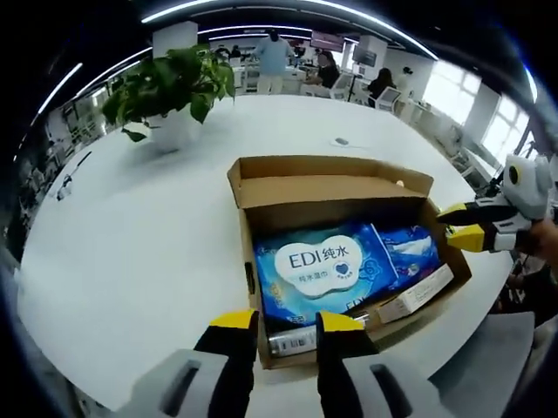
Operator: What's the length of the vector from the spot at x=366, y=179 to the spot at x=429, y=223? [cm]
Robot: roughly 15.2 cm
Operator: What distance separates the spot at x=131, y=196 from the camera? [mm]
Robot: It's about 301 mm away.
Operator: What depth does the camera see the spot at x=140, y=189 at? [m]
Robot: Estimated at 0.314 m.
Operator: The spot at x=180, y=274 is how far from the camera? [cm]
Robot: Close to 22.3 cm.
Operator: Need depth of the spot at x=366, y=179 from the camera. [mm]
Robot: Approximately 334 mm.
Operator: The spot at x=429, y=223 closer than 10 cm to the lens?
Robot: Nope.
